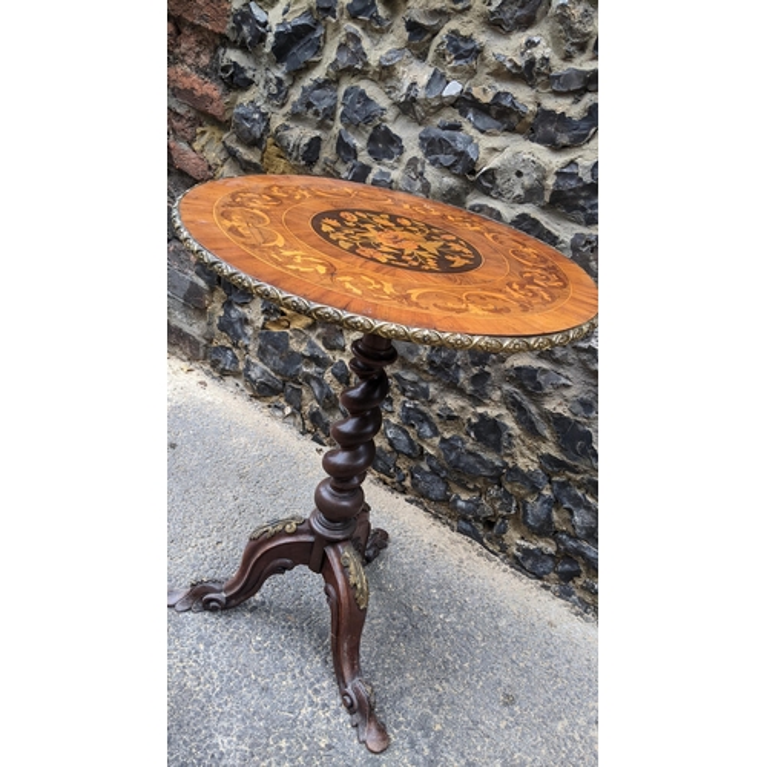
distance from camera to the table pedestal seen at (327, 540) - 4.4 feet.
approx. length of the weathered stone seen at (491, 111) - 0.4 feet.
